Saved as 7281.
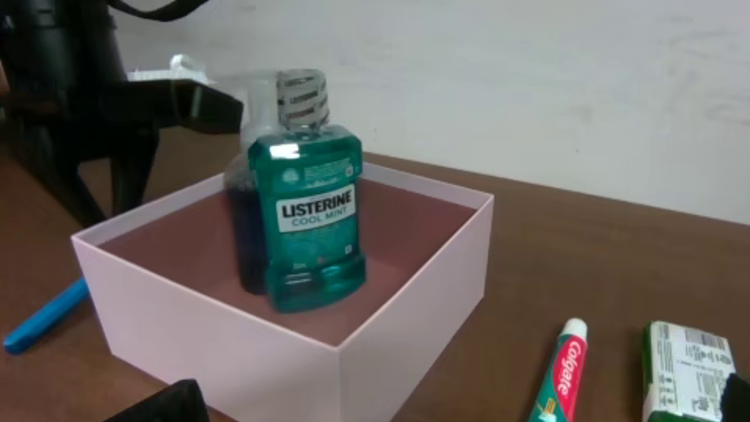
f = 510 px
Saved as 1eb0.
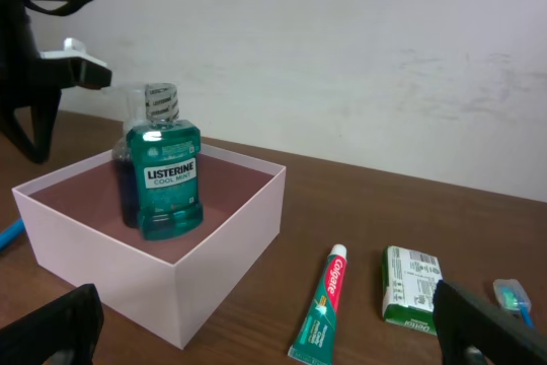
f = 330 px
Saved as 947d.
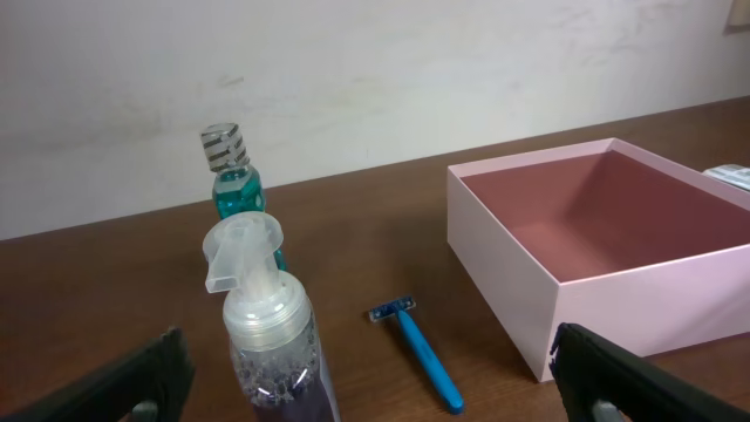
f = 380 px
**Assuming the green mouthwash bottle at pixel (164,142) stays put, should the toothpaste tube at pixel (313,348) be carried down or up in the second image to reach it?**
Up.

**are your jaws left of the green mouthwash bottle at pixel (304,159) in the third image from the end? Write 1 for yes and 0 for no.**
0

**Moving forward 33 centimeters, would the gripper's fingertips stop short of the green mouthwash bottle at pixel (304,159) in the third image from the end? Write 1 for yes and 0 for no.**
0

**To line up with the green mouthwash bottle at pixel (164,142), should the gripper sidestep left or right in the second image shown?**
Left.

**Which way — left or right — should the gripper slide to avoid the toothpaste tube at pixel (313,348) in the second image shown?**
Left.

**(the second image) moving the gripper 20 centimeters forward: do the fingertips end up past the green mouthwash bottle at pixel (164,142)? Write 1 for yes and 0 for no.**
0

